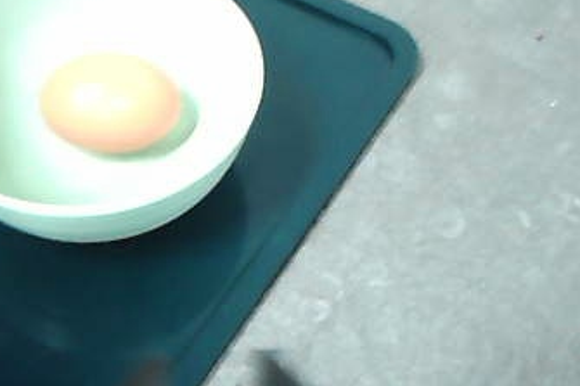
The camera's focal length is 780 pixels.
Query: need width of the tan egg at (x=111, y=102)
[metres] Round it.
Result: 0.06 metres.
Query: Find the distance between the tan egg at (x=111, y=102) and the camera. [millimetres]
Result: 327 millimetres.
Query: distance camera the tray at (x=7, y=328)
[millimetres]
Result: 304 millimetres.
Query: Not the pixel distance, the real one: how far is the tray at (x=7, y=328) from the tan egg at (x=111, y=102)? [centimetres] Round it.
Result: 10 centimetres.
